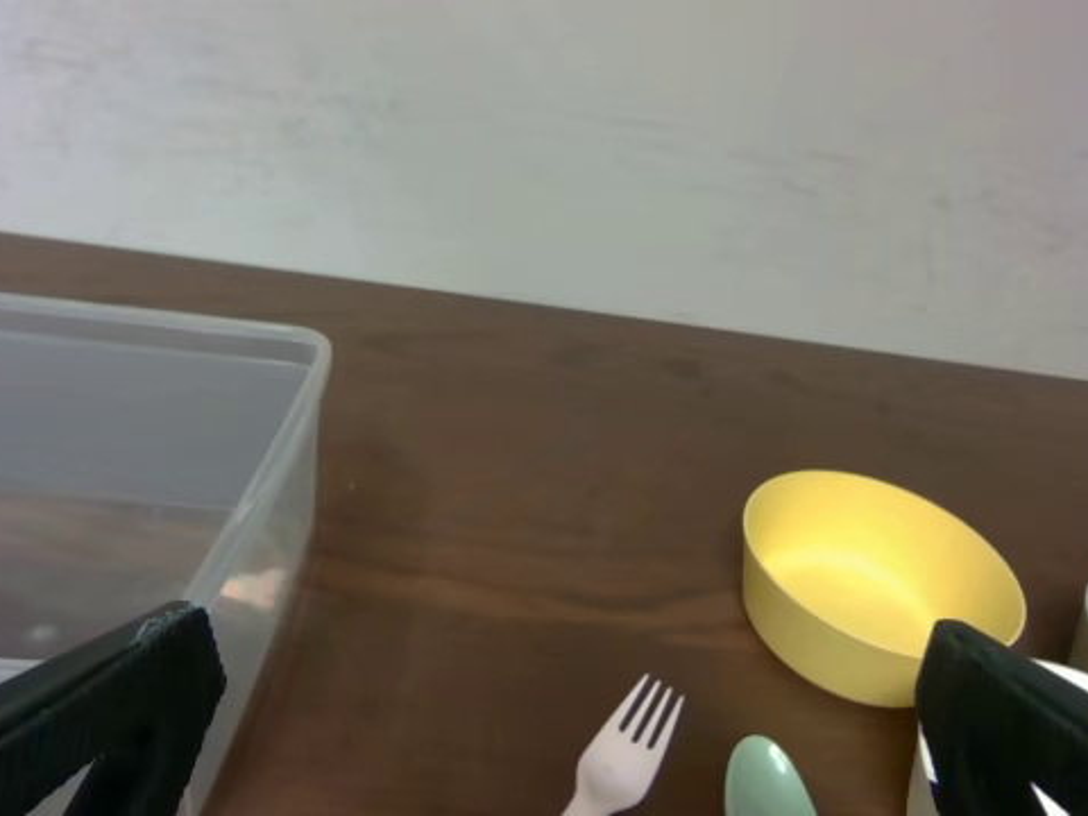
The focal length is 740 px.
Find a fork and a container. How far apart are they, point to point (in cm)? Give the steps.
Fork: at (622, 758), depth ≈ 27.1 cm
Container: at (869, 565), depth ≈ 37.9 cm
Difference in the image plane ≈ 14.5 cm
Depth difference = 37.9 - 27.1 = 10.8 cm
Straight-line distance = √(difference in the image plane² + depth difference²) = √(14.5² + 10.8²) = 18.1 cm
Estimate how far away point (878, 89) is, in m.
0.523
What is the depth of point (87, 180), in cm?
57.1
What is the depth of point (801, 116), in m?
0.534
